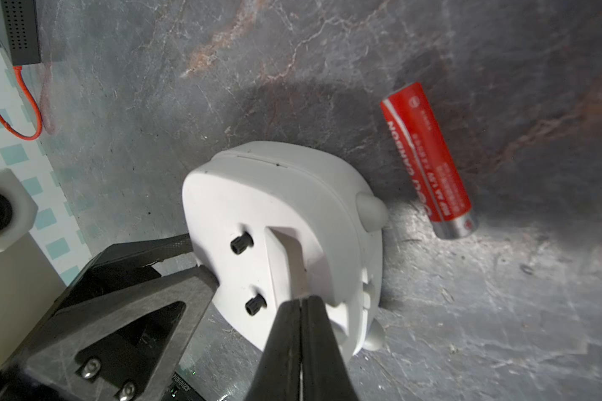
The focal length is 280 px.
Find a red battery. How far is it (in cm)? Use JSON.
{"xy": [406, 108], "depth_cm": 8.6}
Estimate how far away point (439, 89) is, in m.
0.091
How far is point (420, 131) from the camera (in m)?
0.086
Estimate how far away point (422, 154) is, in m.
0.088
